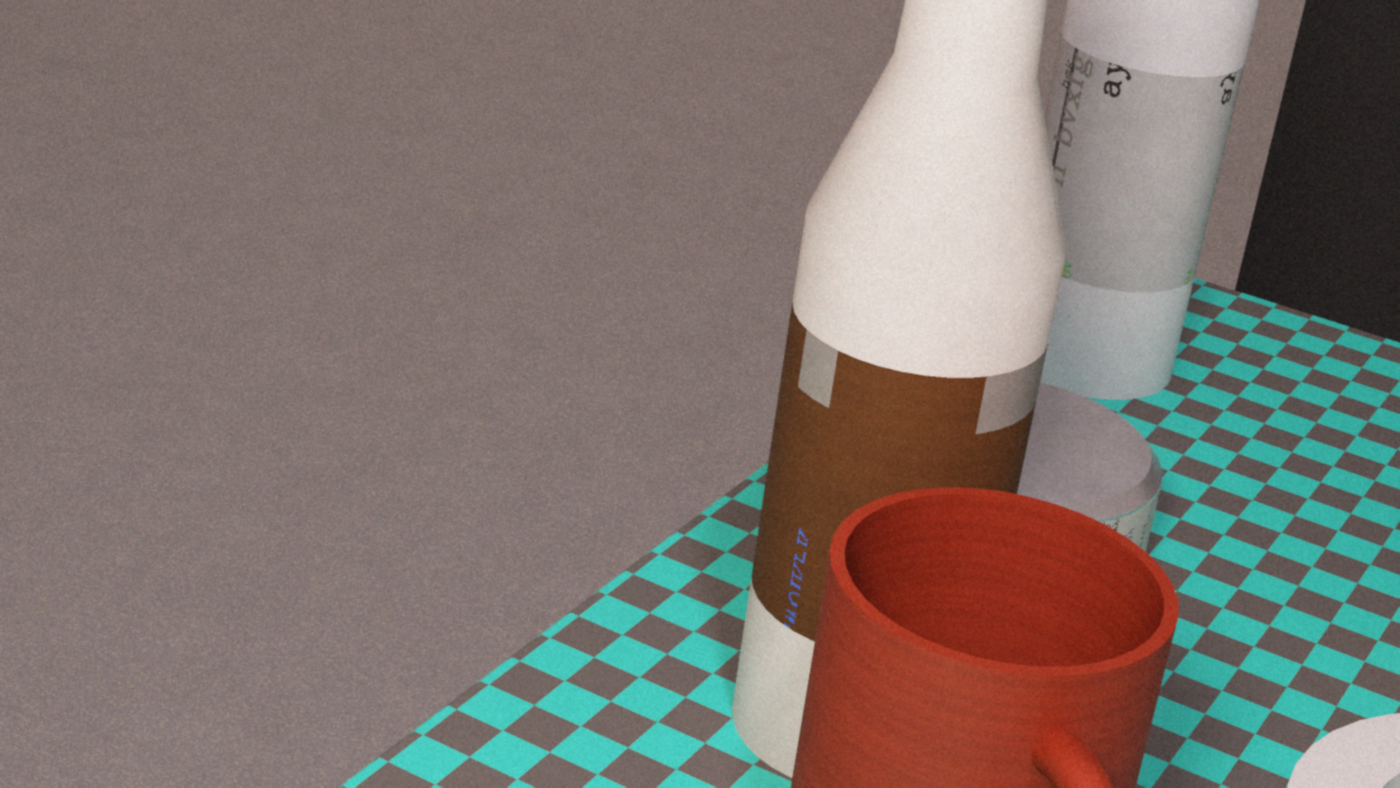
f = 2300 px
Q1. Find the distance between the spot at pixel (755, 291) and the spot at pixel (1171, 76). In centimetres, please. Don't use digits.
A1. two hundred thirty-four centimetres

Q2. what is distance of the spot at pixel (973, 116) to the camera
In centimetres, please. Don't use digits.
A2. forty-nine centimetres

Q3. Report the point-to-point distance between the spot at pixel (594, 555) and the spot at pixel (1135, 467). In centimetres, please. Don't use digits.
A3. one hundred seventy-eight centimetres

Q4. distance from camera to the spot at pixel (594, 555) (centimetres)? Don't use digits.
A4. two hundred forty-two centimetres

